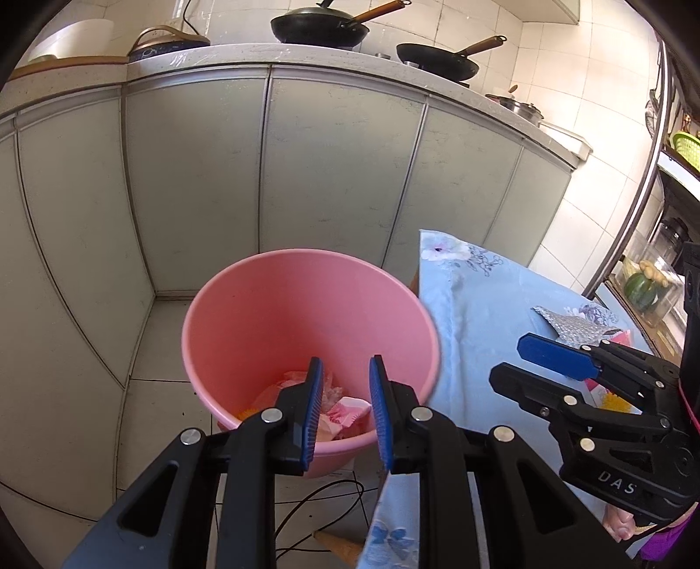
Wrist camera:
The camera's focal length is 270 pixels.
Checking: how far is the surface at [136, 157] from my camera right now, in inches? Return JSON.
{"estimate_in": 18}
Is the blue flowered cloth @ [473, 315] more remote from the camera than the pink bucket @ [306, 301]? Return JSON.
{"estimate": false}
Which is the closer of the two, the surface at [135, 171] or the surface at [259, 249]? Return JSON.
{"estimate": "surface at [135, 171]"}
